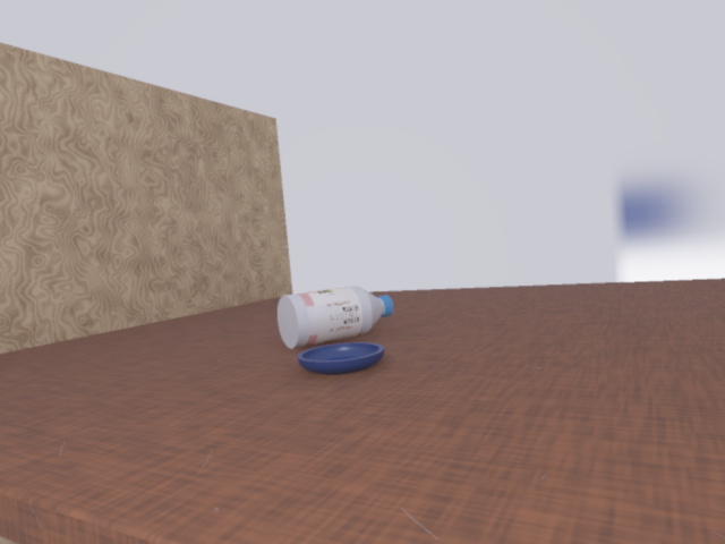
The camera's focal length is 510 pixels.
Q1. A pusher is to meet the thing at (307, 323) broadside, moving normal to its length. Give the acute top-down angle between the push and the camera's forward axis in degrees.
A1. around 31°

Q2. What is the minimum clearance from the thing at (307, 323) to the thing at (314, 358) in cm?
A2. around 7cm

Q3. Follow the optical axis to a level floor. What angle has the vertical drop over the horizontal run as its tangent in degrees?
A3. around 3°

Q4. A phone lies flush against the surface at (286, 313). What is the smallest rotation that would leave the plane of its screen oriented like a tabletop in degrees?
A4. around 90°

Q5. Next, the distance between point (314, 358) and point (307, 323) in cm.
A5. around 9cm

